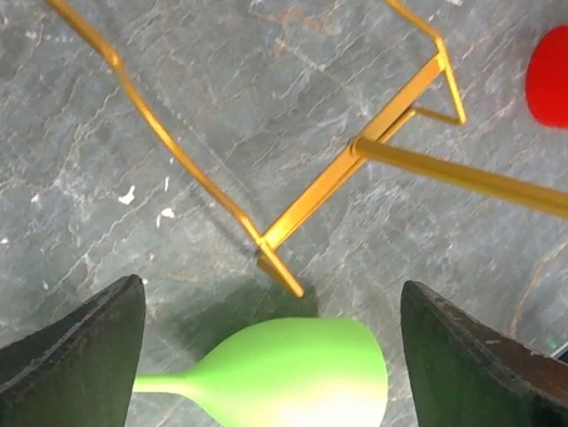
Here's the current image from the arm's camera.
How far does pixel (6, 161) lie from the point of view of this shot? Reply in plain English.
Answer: Along the camera's viewing axis, pixel (6, 161) is 10.3 inches out.
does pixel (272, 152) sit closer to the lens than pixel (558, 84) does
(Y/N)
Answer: Y
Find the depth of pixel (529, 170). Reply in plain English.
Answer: The camera is separated from pixel (529, 170) by 17.9 inches.
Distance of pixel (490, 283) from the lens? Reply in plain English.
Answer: In this image, the depth of pixel (490, 283) is roughly 18.6 inches.
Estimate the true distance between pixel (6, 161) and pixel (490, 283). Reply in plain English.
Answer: The straight-line distance between pixel (6, 161) and pixel (490, 283) is 15.3 inches.
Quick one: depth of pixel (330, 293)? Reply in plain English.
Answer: The camera sees pixel (330, 293) at a depth of 15.2 inches.
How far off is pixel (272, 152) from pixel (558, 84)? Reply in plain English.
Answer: The estimated distance from pixel (272, 152) to pixel (558, 84) is 9.0 inches.
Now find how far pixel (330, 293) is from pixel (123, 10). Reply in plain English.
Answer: The straight-line distance between pixel (123, 10) and pixel (330, 293) is 8.9 inches.
